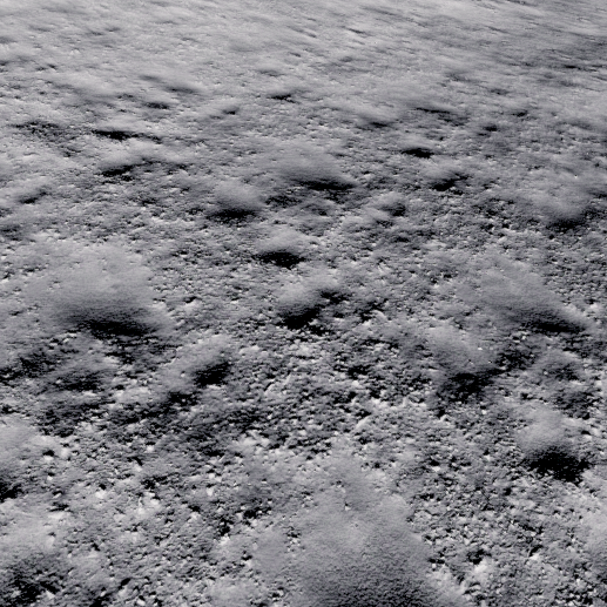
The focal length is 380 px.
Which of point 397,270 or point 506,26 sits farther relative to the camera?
point 506,26

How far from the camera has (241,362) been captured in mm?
4493

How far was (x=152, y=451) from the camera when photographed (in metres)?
3.83

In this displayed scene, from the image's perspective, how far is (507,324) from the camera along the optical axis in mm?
5307

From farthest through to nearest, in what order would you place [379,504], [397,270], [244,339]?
[397,270] > [244,339] > [379,504]

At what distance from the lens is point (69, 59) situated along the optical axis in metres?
7.64

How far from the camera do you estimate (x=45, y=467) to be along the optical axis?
11.9 feet

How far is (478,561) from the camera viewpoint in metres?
3.69

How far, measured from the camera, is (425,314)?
5235mm

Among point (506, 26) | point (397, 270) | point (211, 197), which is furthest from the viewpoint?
point (506, 26)

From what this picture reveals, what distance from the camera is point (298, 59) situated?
9.24 m

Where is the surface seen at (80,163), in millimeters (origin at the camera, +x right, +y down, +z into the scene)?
(-3770, -2368, 6118)

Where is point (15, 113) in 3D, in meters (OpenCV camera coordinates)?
(-5.23, -3.46, 6.50)

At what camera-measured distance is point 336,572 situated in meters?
3.49

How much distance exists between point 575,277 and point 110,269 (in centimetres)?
695

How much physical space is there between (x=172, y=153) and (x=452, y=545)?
6898mm

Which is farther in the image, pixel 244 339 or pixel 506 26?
pixel 506 26

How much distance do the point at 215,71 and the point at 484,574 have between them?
9855mm

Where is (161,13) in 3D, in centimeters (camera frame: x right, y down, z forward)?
(-374, -763, 937)

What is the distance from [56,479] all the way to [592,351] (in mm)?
6517

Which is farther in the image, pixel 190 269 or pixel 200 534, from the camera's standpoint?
pixel 190 269

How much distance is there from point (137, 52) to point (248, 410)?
8643 millimetres

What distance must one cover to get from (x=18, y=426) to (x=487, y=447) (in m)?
4.96
